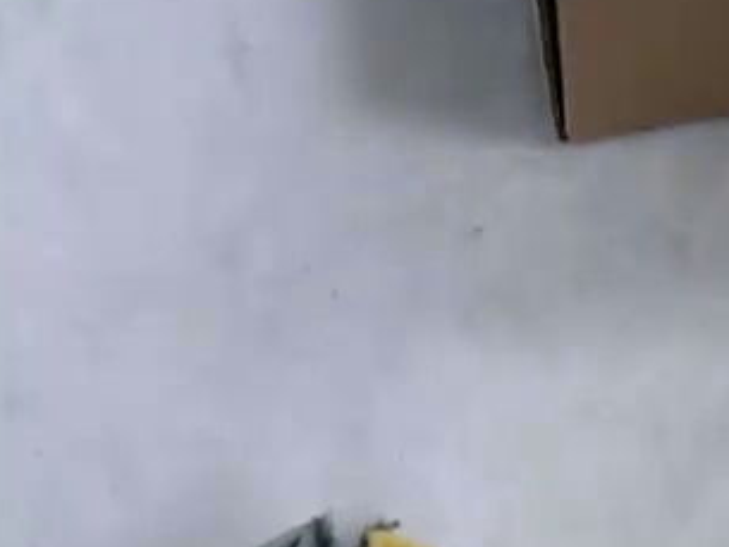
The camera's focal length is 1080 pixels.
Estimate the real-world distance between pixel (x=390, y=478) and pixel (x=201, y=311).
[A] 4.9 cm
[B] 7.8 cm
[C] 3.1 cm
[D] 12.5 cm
[A]
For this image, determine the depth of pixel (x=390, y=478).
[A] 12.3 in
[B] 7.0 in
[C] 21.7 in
[B]
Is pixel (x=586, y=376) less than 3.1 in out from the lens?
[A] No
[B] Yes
[A]
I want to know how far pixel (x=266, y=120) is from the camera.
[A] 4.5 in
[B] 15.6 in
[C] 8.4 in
[C]
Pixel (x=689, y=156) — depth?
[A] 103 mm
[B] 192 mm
[B]
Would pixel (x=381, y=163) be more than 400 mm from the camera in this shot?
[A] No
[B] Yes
[A]
